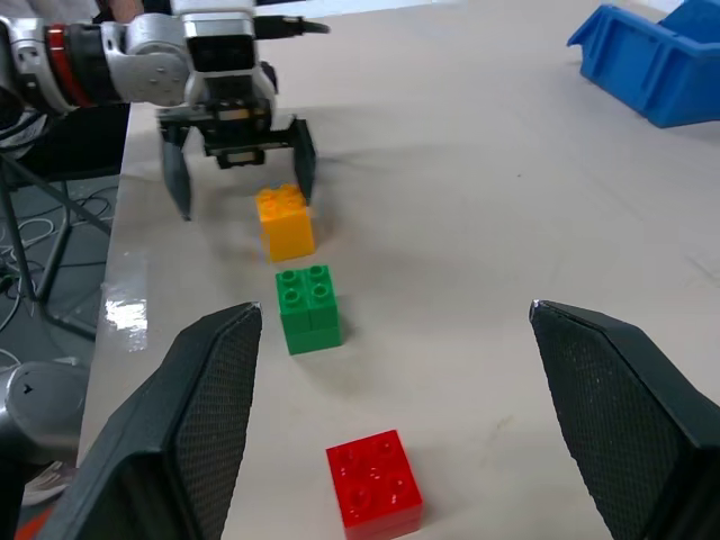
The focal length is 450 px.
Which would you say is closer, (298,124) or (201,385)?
(201,385)

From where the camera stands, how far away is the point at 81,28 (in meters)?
0.31

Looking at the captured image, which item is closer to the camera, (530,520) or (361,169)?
(530,520)

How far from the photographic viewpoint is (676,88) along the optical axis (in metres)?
0.40

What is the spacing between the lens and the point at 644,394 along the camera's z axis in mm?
65

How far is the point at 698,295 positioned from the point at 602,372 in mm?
258

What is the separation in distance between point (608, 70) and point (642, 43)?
0.163 feet

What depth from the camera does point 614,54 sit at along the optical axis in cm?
45.9

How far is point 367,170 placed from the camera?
1.246 ft

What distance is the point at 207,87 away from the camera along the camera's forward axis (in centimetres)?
27.1

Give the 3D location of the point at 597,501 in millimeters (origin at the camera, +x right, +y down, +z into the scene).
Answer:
(42, 40, 77)

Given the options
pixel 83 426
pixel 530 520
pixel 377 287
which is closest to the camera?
pixel 530 520

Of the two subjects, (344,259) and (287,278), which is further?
(344,259)

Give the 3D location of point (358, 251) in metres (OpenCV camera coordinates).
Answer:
(0.001, -0.014, 0.312)

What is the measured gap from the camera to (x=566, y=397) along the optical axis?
3.46 inches

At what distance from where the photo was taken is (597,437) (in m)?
0.08

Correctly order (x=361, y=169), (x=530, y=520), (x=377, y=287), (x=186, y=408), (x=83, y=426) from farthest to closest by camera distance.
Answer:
(x=361, y=169)
(x=377, y=287)
(x=83, y=426)
(x=530, y=520)
(x=186, y=408)

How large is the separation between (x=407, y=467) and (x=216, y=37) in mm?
234

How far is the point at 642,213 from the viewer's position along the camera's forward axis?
1.083 ft

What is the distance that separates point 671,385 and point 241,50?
259mm

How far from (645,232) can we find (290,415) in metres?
0.27

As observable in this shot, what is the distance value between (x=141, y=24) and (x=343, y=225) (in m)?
0.20

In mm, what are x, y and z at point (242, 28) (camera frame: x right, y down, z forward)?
(-63, -135, 246)
